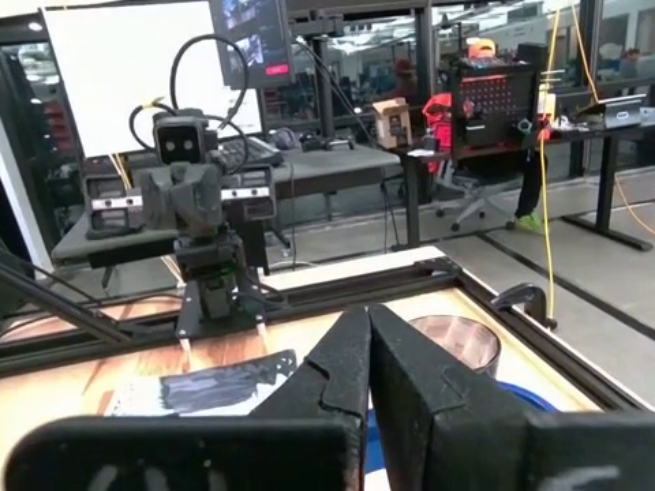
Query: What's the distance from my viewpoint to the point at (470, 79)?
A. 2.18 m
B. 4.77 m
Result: A
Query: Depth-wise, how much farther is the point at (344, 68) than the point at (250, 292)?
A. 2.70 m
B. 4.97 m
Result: A
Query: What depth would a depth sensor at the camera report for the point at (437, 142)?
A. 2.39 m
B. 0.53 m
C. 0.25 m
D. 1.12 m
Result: A
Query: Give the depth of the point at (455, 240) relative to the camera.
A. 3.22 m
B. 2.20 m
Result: A
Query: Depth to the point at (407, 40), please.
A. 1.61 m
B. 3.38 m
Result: B
